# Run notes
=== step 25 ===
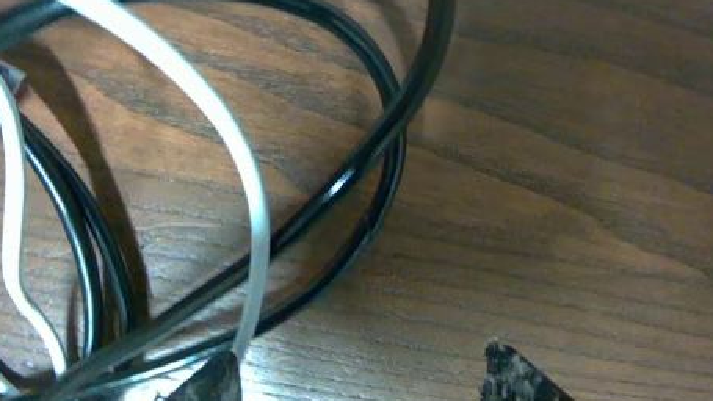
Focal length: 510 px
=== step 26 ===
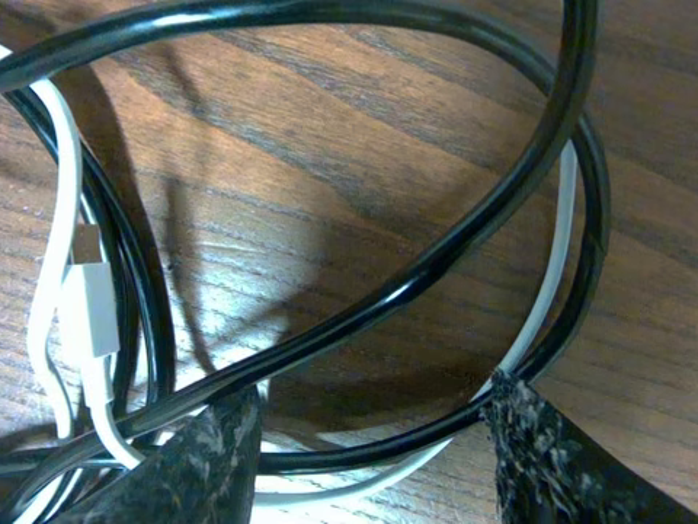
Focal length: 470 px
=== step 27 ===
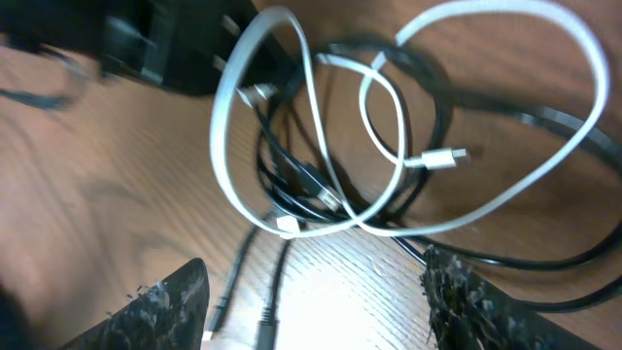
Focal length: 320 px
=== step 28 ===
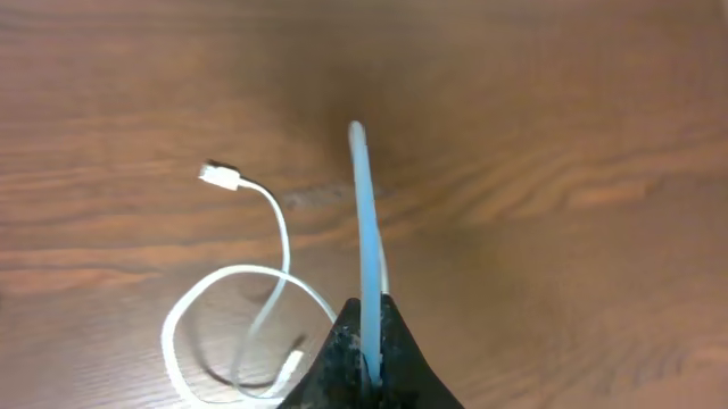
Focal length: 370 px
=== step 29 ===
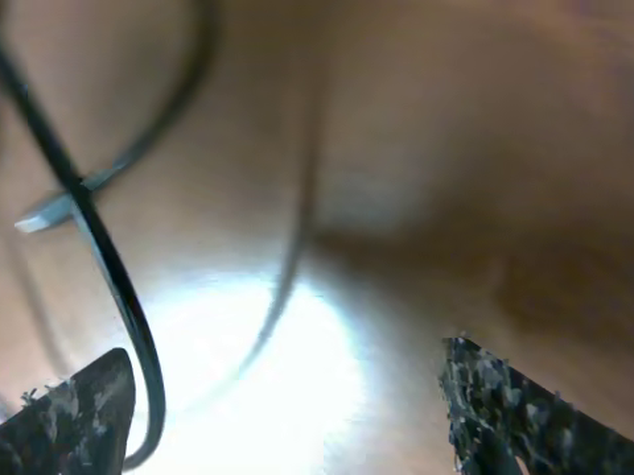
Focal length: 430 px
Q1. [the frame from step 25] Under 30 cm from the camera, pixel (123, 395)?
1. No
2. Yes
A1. 2

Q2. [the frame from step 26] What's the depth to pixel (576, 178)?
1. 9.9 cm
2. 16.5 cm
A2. 1

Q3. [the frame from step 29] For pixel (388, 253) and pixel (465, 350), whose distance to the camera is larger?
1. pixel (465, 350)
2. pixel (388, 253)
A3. 2

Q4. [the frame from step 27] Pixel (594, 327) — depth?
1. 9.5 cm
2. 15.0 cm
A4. 2

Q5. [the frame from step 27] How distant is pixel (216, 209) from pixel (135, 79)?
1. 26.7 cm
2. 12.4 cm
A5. 2

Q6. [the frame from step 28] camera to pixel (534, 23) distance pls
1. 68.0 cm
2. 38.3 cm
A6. 2

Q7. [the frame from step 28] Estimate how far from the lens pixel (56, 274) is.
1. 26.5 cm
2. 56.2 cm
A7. 1

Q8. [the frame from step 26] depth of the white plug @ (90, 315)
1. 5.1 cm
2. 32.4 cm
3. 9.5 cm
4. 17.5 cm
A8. 3

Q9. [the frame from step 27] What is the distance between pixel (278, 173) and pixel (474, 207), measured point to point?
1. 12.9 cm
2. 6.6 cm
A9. 1

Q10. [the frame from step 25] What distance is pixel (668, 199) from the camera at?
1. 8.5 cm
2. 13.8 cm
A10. 2

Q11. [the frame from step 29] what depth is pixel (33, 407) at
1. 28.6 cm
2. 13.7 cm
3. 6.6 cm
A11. 3

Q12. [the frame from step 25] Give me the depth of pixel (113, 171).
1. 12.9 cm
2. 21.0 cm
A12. 1

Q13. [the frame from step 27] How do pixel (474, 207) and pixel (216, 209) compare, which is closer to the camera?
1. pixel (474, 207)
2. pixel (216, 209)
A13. 1

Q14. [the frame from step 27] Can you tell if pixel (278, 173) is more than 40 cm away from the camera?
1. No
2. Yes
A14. 1

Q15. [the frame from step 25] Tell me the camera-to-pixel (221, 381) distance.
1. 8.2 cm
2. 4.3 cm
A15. 1

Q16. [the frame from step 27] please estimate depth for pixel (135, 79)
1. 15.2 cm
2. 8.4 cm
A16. 1

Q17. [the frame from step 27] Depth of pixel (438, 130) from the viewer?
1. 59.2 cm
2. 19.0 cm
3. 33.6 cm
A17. 2

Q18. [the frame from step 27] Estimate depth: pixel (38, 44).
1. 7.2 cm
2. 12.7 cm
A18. 2

